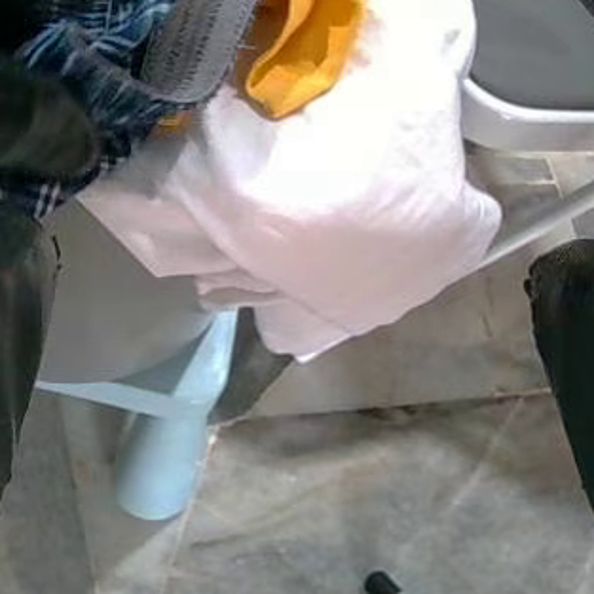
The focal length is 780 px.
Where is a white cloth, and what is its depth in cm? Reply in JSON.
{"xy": [333, 217], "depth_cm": 27.0}
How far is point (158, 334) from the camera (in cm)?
52.3
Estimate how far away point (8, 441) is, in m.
0.086
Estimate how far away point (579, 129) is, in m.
0.626
